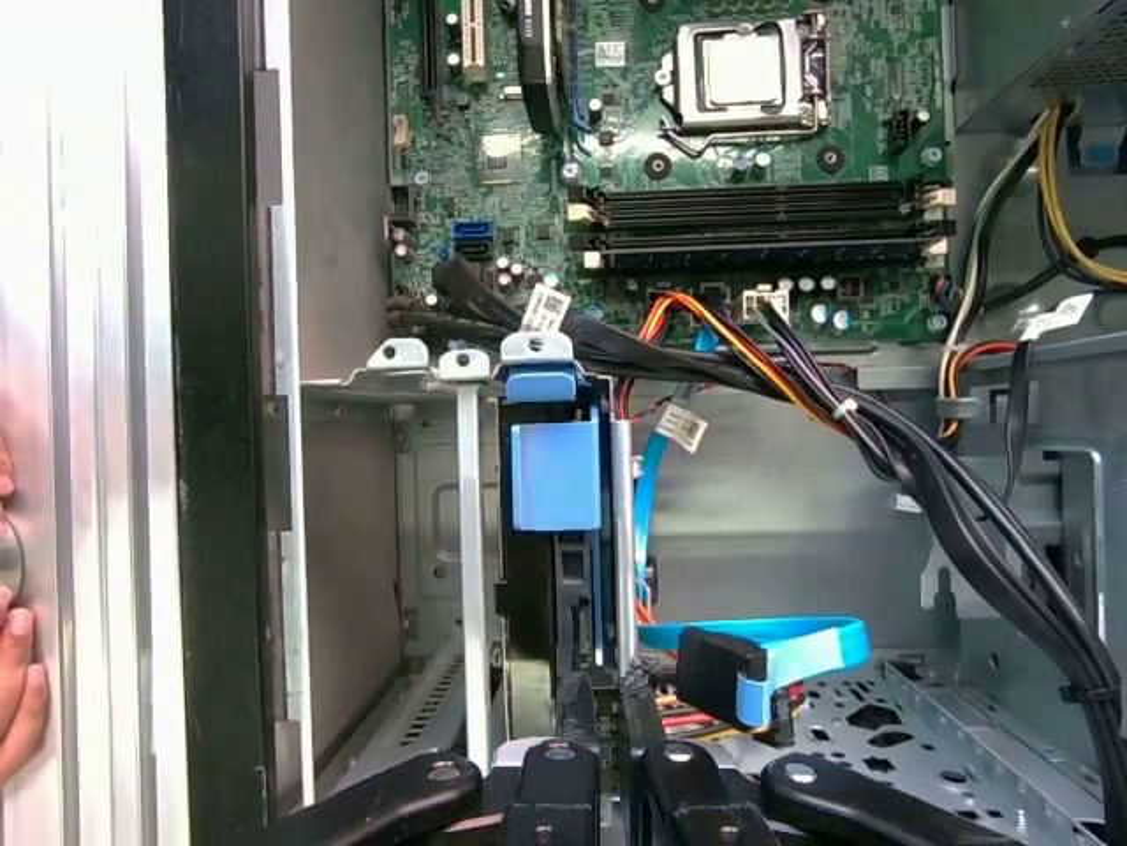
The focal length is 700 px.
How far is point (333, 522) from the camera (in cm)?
24.1
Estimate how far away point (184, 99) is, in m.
0.16
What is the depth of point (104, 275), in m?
0.34
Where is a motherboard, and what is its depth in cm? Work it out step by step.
Location: (742, 154)
Edge pixels: (390, 170), (948, 170)
Size in pixels = 948 - 390 = 558 px
Real size ~ 24.5 cm
Depth = focal length * real size / size in pixels = 700 * 24.5 / 558 = 30.7 cm
